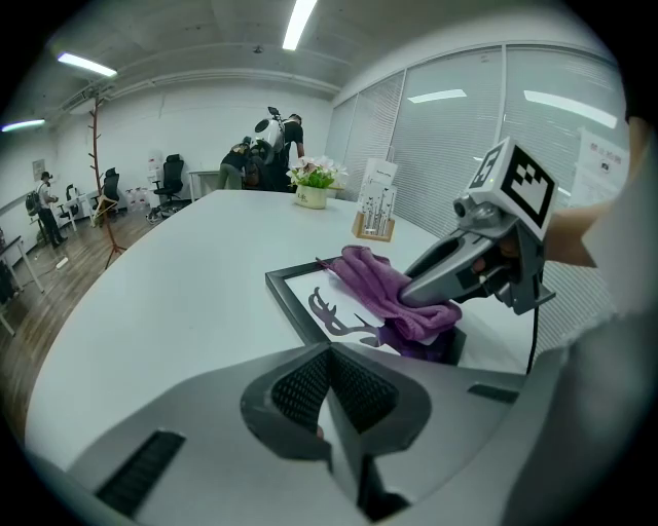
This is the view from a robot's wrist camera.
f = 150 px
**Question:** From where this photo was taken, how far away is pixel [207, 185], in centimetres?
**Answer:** It's about 278.2 centimetres away.

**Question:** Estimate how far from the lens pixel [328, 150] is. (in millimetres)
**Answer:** The camera is 2834 millimetres from pixel [328, 150].

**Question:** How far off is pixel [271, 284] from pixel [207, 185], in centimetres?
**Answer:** It's about 419.6 centimetres.

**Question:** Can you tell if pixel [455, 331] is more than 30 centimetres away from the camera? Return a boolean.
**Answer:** False

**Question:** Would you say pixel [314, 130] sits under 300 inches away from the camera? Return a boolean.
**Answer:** True

